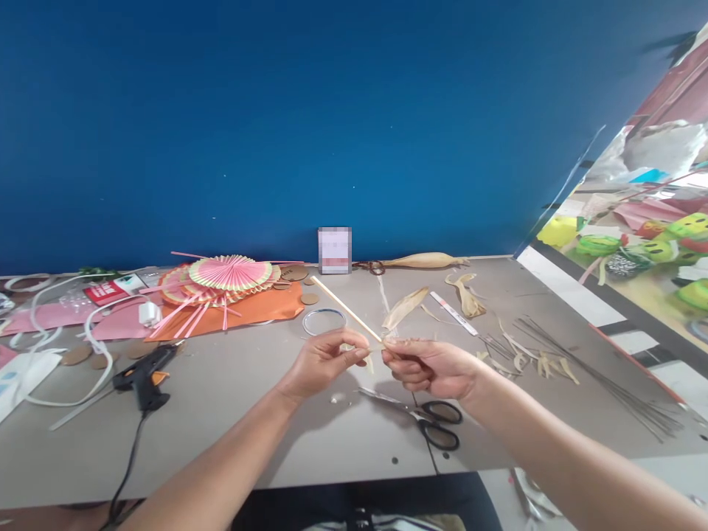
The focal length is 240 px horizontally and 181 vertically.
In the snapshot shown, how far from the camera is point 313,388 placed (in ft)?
0.876

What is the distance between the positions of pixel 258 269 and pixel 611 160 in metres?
3.124

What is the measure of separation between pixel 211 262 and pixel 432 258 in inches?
20.48

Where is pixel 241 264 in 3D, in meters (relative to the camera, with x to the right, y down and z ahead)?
(-0.260, -0.004, 0.538)

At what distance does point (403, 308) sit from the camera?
0.507m

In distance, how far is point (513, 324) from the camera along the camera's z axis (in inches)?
19.13

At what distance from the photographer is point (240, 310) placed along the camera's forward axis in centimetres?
49.0

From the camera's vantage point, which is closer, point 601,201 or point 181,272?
point 181,272

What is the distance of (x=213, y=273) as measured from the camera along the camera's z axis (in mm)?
491

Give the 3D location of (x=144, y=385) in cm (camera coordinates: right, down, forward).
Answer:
(-31.2, 23.9, 34.9)

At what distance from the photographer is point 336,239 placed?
0.563 meters

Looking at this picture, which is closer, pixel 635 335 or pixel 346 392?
pixel 346 392

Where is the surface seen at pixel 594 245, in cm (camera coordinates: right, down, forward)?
(53.3, -6.0, 55.0)

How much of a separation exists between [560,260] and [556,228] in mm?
100

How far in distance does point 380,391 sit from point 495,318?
0.300m

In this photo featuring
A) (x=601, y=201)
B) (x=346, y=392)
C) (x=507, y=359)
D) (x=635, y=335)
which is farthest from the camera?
(x=601, y=201)

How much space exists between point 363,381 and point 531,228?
0.600m

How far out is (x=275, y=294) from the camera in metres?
0.532

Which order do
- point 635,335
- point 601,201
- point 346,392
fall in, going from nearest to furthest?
point 346,392, point 635,335, point 601,201

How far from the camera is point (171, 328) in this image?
0.454 m

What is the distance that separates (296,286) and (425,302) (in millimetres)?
296

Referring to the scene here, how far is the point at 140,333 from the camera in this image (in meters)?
0.442

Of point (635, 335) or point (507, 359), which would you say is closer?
point (507, 359)
